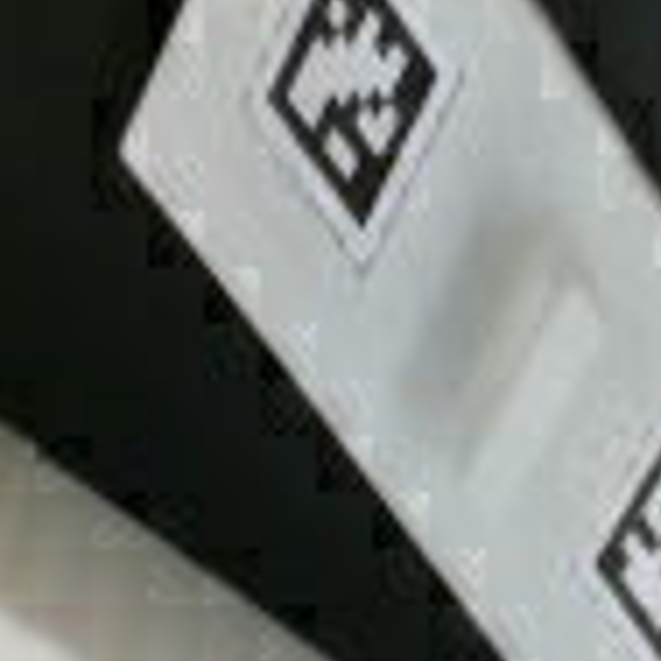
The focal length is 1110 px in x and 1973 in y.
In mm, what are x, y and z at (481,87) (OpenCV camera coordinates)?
(24, -22, 177)

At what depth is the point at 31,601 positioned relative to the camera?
187mm

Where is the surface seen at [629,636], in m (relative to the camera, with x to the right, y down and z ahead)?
(0.054, 0.031, 0.195)

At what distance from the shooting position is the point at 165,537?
0.695ft

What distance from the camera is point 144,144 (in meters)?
0.183

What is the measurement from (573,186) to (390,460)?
41 mm

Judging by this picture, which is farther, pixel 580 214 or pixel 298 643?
pixel 298 643

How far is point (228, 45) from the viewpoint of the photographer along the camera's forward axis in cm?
17.9

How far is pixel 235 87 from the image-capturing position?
180 mm

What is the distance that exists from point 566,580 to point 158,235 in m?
0.080

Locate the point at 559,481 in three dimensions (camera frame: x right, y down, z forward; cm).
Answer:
(4.0, 1.5, 19.0)

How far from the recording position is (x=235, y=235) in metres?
0.186

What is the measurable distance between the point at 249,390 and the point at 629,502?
0.069m

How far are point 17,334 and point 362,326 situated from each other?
6.4 cm

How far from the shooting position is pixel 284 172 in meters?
0.183

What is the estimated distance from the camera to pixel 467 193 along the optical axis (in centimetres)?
18.1

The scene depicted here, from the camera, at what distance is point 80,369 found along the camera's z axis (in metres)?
0.206

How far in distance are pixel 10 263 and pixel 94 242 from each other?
0.049 feet

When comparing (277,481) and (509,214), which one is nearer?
(509,214)

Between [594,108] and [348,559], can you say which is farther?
[348,559]

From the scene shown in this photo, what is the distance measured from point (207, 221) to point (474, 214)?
4.4cm
